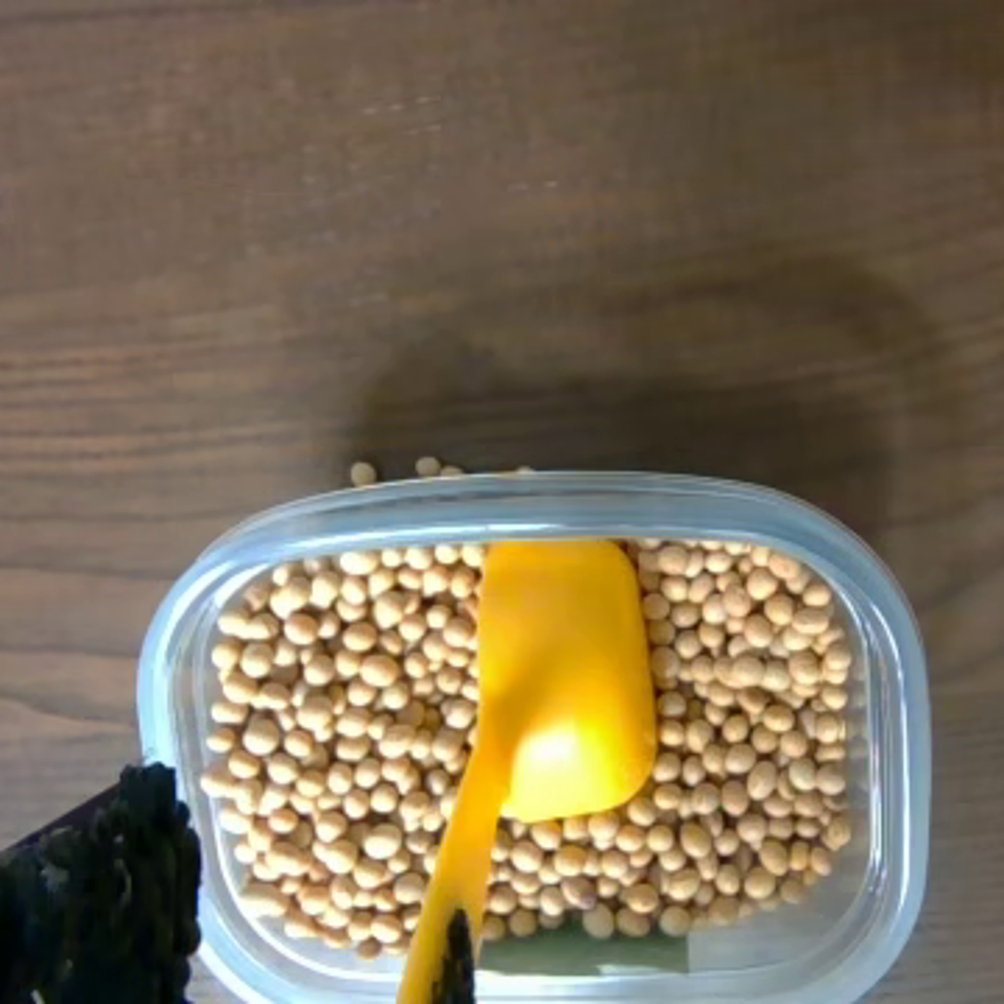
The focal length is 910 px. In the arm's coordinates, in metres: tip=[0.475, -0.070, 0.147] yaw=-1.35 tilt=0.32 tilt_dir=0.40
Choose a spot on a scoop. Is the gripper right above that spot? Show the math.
Scoop: at (567, 698)
Where the gripper would land: (639, 604)
Error right in the image ≈ -0.014 m
Error up in the image ≈ -0.015 m
Image right, in the arm's axes = (cos(yaw), sin(yaw)) = (cos(-1.35), sin(-1.35)) = (0.219, -0.976)
Image up, in the arm's axes = (-sin(yaw), cos(yaw)) = (0.976, 0.219)
Move = error right · image right + error up · image up = -0.014 · (0.219, -0.976) + (-0.015) · (0.976, 0.219) = (-0.018, 0.010) m
Goal = tip + move = (0.475, -0.070) + (-0.018, 0.010) = (0.457, -0.060) m
Distance to move = √((-0.018)² + 0.010²) = 0.021 m
Lined up (within 0.02 m)? 0.021 ≥ 0.02, so no
